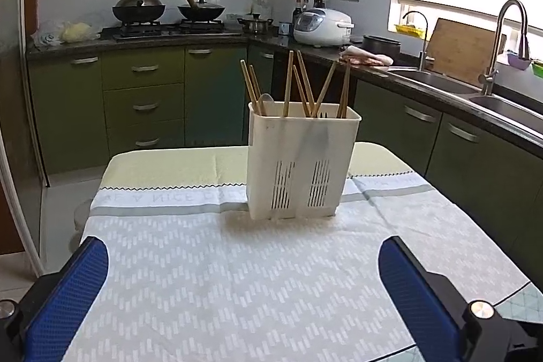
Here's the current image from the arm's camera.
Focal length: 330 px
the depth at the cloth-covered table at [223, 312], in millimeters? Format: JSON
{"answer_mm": 316}
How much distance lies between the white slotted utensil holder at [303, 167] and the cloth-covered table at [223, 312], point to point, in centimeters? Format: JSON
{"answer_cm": 21.2}
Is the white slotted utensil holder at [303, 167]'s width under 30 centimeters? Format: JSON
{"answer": true}
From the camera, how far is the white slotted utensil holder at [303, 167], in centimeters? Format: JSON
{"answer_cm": 43.1}
